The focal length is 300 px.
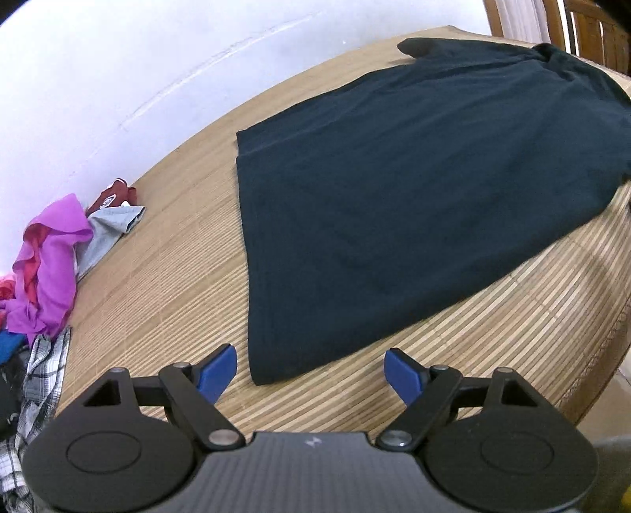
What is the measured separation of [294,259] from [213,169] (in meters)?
0.342

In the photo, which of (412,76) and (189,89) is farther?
(189,89)

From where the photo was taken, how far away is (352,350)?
0.620ft

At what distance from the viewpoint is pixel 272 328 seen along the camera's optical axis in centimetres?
22.3

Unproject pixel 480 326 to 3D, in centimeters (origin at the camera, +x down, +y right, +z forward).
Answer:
(3.1, 10.4, 16.2)

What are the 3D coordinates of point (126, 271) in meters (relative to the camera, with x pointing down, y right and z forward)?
(-0.007, -0.299, 0.409)

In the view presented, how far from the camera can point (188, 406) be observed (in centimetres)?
7.4

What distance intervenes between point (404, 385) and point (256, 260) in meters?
0.198

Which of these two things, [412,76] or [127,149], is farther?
[127,149]

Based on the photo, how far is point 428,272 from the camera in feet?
0.641

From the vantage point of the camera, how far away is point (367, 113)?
38.1 centimetres

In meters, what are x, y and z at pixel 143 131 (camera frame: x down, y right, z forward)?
(-0.395, -0.461, 0.645)

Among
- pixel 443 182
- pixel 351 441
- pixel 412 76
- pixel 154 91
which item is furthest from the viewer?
pixel 154 91

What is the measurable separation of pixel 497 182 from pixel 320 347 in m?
0.206

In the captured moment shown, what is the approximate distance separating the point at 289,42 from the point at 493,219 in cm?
78.4

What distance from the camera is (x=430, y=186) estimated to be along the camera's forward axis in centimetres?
25.1

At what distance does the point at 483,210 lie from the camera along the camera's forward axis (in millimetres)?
206

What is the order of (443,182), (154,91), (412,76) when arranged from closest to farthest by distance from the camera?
(443,182), (412,76), (154,91)

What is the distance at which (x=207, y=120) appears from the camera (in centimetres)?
70.6

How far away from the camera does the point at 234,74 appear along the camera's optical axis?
65.3 cm

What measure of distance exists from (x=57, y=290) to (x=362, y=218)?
22.27 inches

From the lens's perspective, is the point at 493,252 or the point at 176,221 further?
the point at 176,221

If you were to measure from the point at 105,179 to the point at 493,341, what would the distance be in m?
0.926
